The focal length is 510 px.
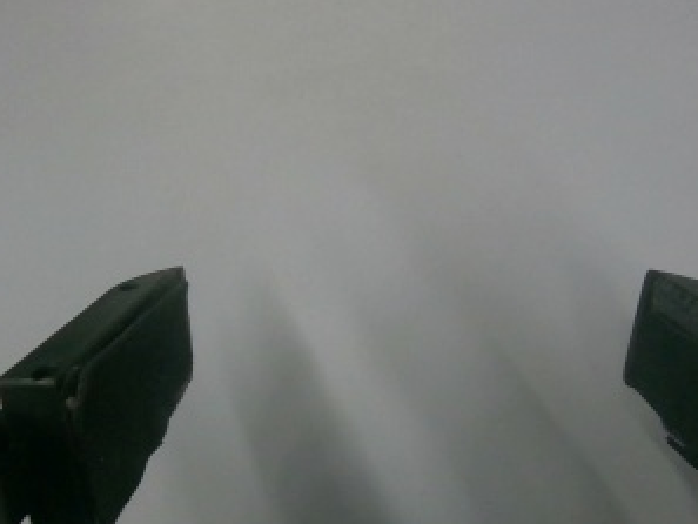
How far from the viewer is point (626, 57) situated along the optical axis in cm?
18.0

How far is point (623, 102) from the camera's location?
0.17 meters

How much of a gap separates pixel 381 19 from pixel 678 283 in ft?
0.55

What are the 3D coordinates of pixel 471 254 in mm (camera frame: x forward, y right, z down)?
(143, 34, -2)

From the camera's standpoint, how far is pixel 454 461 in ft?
0.38

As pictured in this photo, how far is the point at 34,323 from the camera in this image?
148mm

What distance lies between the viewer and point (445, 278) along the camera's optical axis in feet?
0.46

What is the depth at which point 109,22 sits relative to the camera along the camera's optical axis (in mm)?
229

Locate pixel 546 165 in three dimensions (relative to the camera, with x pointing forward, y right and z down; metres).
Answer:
(0.158, 0.061, -0.030)

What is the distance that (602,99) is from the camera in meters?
0.17

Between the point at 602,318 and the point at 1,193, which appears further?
the point at 1,193

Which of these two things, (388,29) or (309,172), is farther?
(388,29)

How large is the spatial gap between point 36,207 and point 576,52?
0.20 metres

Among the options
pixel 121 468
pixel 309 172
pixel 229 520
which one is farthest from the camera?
pixel 309 172

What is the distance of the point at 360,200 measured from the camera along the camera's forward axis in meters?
0.16

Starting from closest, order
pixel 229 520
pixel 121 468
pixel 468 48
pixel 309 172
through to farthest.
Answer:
pixel 121 468
pixel 229 520
pixel 309 172
pixel 468 48

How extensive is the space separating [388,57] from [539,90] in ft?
0.19

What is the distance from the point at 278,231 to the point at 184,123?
6.4 centimetres

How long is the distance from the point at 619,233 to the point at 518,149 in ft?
0.14

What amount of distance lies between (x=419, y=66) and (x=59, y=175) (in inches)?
5.28

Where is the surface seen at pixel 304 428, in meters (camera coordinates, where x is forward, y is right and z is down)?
(0.123, -0.011, 0.040)

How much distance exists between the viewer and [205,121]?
186 millimetres

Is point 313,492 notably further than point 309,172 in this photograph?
No
